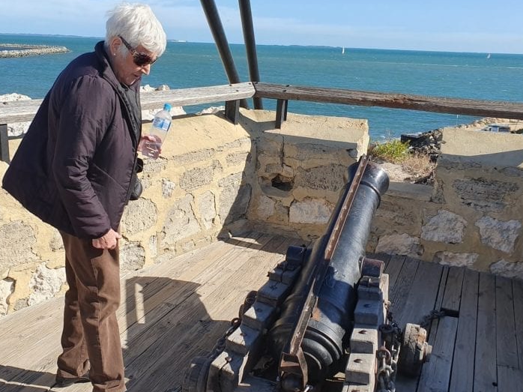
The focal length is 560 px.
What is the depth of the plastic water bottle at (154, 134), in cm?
295.1
